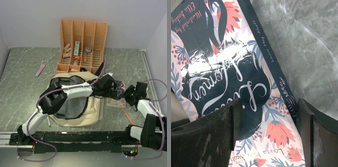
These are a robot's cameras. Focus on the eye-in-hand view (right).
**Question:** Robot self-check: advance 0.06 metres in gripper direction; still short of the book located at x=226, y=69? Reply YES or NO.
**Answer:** NO

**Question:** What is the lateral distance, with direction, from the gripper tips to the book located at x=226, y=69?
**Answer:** Left by 0.043 metres

